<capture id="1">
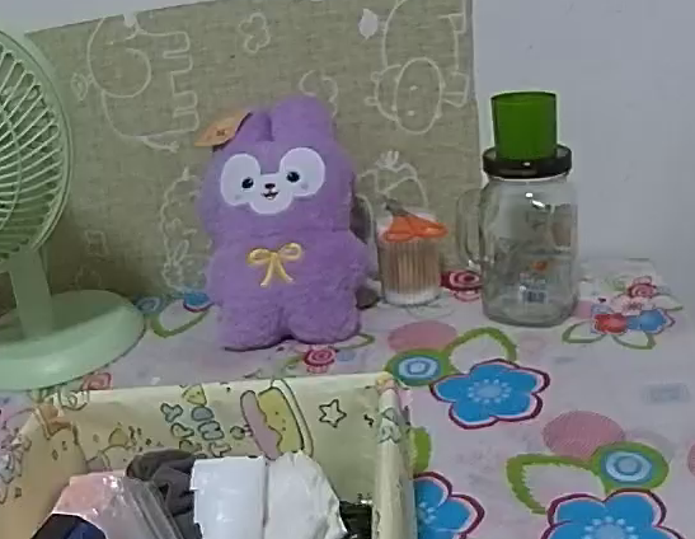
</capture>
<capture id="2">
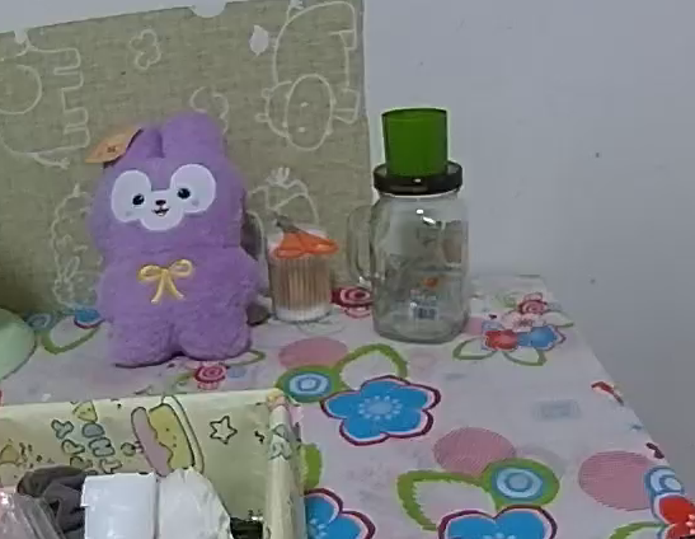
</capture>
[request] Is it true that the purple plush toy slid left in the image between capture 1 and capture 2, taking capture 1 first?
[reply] yes
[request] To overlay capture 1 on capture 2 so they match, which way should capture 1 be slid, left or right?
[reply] left
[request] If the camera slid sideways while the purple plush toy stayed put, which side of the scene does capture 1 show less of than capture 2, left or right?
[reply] right
